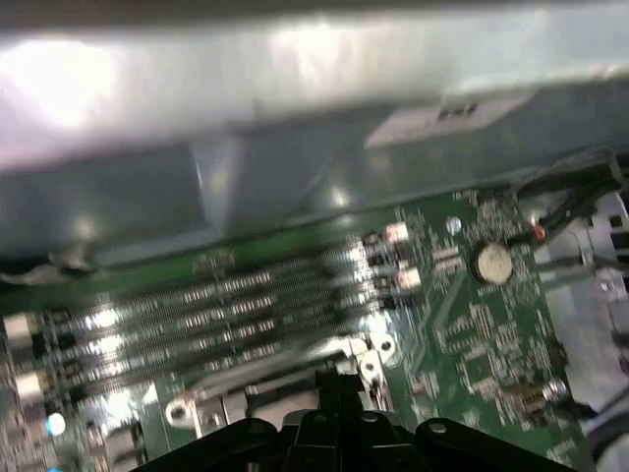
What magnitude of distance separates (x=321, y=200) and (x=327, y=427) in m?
0.07

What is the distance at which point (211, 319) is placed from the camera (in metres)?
0.17

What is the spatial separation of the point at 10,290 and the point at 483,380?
0.21 m

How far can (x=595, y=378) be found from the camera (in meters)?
0.23

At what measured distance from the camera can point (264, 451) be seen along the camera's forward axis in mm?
101

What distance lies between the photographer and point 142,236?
13.8cm

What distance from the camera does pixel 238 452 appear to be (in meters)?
0.10

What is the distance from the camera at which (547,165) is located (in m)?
0.18

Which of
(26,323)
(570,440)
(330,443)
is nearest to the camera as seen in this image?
(330,443)

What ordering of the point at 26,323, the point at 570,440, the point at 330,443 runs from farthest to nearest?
the point at 570,440
the point at 26,323
the point at 330,443

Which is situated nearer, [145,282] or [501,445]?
[501,445]

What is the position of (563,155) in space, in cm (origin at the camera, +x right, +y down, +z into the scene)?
(10.8, -3.7, 16.7)

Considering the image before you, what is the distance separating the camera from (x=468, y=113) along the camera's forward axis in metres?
0.08

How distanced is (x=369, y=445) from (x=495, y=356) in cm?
12.8

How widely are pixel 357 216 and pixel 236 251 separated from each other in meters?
0.06

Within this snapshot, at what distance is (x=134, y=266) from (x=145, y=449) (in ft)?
0.24

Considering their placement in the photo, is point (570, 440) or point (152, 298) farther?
point (570, 440)

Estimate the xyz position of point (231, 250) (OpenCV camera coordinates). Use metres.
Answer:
(-0.036, 0.004, 0.171)

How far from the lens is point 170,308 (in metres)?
0.16

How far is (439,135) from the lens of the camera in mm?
89

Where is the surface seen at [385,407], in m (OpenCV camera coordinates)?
(0.032, 0.075, 0.175)

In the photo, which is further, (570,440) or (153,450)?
(570,440)

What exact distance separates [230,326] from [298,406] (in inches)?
1.73
